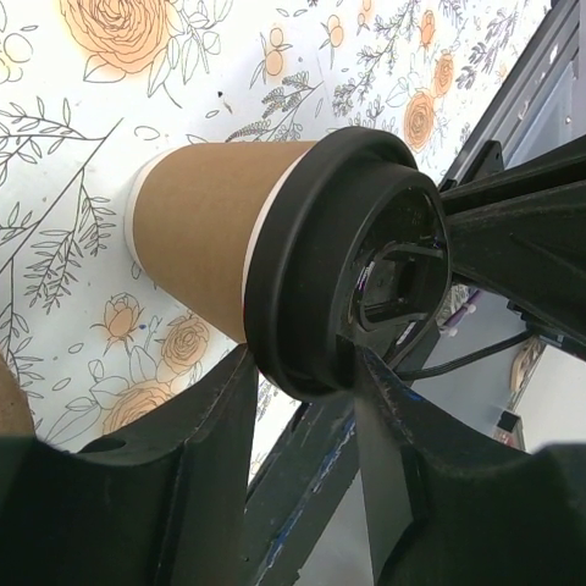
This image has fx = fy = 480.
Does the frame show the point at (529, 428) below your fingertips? Yes
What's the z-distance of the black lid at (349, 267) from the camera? Approximately 12.3 cm
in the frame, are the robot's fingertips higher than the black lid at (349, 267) No
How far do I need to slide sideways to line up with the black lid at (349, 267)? Right: 1.2 cm
